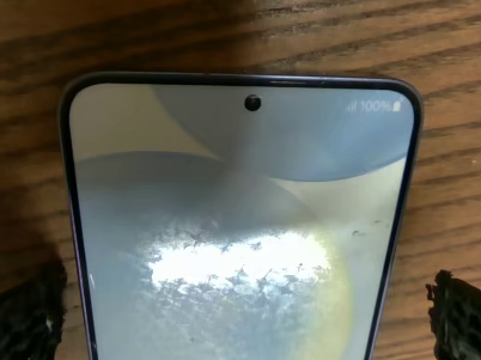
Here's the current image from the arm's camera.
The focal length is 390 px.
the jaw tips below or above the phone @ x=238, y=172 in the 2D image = below
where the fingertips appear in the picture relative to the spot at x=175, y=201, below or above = below
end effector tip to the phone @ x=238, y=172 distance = 3.0 centimeters
